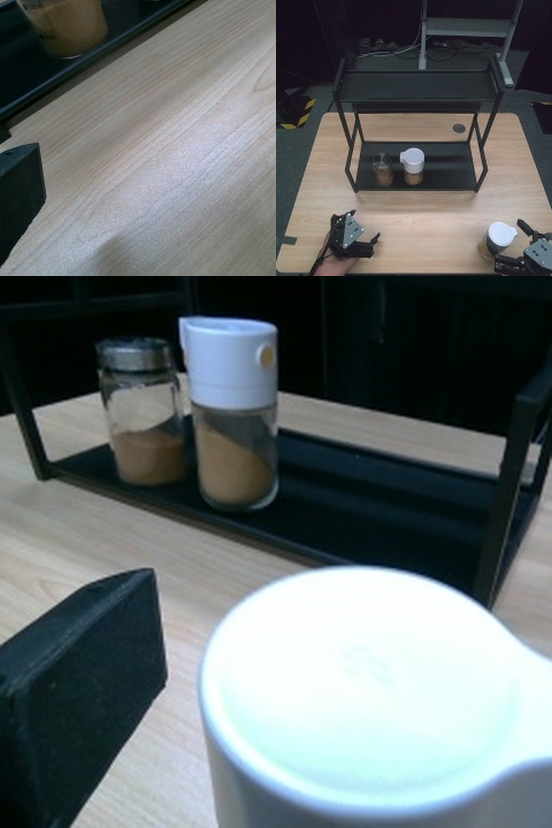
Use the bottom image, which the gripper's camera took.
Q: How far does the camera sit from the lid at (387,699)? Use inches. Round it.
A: 3 in
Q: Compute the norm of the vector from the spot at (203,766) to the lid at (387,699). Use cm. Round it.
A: 16 cm
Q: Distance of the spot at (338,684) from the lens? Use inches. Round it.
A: 3 in
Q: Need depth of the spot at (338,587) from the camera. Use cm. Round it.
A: 10 cm
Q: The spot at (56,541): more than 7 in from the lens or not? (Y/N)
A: Y
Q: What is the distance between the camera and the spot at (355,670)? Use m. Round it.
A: 0.08 m
